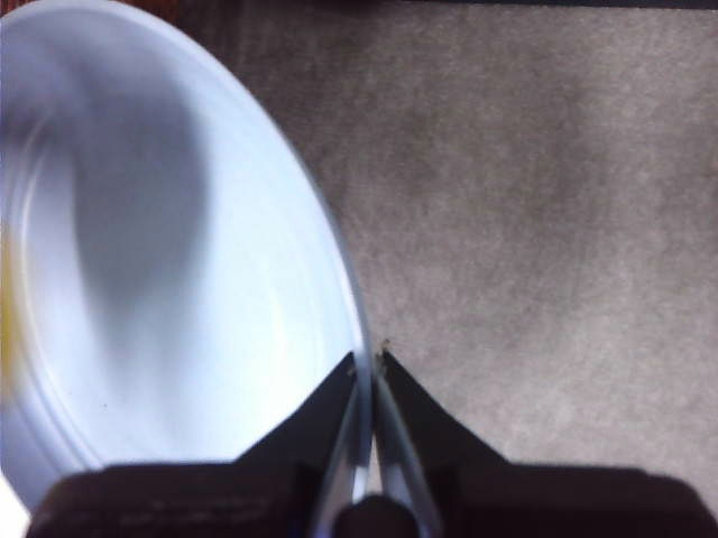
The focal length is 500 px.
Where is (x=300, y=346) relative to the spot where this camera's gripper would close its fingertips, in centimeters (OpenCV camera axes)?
(-2.2, -0.5, 3.2)

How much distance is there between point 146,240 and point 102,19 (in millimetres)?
71

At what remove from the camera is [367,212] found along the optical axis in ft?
0.828

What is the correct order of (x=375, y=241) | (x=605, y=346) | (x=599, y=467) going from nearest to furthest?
(x=599, y=467)
(x=605, y=346)
(x=375, y=241)

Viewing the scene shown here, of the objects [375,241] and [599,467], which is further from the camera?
[375,241]

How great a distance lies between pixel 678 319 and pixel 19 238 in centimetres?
25.1

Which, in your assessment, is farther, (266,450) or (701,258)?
(701,258)

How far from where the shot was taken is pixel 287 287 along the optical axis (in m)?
0.154

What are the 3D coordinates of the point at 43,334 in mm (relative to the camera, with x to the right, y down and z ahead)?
(-125, 26, 195)

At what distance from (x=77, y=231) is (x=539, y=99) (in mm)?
188

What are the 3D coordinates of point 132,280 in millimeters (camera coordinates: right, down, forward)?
(-85, 5, 184)

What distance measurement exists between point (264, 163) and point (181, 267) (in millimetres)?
55

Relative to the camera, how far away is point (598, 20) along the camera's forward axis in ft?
0.652

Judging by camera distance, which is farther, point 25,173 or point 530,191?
point 530,191

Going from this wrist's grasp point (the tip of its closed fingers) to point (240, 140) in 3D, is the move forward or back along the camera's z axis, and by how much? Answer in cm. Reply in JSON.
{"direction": "forward", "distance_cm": 2.1}

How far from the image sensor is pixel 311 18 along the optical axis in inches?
10.23

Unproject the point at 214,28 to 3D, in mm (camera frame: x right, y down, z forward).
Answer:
(-87, -137, 290)

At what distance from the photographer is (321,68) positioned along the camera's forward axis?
0.849 ft

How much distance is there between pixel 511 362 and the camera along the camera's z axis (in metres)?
0.223

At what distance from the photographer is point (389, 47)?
0.240 m

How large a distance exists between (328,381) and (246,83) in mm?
222

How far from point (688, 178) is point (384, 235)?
0.127m

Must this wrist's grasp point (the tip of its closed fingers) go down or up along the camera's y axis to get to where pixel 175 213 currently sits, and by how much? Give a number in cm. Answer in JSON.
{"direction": "up", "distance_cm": 4.8}

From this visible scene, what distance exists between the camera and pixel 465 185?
0.228 meters

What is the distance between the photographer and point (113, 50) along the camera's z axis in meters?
0.145

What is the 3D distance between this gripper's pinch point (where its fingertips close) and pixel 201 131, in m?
0.090

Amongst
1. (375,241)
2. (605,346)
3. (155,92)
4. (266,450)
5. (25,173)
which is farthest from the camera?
(375,241)
